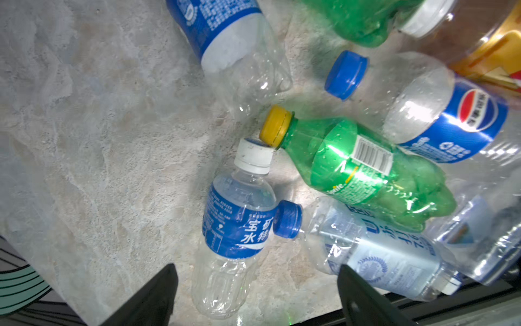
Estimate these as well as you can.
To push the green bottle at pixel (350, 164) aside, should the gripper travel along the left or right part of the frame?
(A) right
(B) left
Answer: A
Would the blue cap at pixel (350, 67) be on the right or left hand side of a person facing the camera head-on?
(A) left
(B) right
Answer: A
